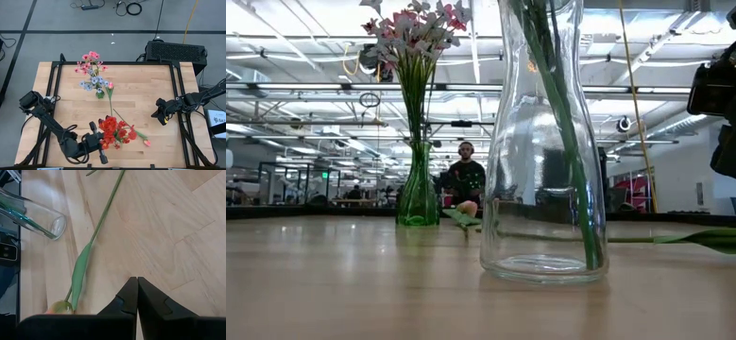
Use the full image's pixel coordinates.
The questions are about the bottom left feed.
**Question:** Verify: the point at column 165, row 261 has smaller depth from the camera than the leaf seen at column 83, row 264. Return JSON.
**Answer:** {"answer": true}

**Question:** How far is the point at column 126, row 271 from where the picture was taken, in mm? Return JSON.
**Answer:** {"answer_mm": 201}

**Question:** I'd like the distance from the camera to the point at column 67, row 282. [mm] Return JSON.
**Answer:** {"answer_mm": 263}

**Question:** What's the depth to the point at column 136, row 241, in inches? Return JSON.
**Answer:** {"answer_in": 8.0}

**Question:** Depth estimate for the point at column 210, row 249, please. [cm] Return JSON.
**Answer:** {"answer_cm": 14.7}

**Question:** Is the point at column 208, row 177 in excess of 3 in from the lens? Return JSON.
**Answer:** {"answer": true}

